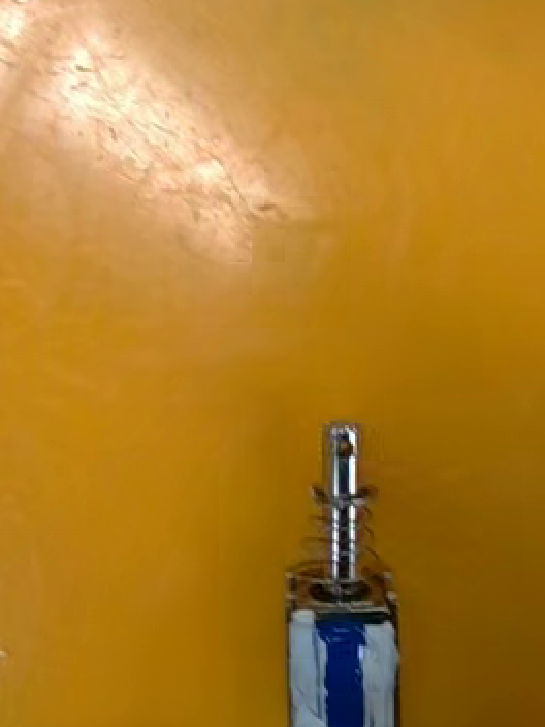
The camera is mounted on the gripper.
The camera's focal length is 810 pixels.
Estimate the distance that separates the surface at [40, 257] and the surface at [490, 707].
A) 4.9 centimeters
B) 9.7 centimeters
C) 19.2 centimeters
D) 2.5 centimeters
B
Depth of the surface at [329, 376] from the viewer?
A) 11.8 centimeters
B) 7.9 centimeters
A
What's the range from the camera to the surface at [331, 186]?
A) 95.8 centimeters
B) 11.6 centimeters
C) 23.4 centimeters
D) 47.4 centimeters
B
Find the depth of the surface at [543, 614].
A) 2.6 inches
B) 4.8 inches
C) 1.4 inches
B
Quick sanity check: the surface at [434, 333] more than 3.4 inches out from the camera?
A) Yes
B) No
A
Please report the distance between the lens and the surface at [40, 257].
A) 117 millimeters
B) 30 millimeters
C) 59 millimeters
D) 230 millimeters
A
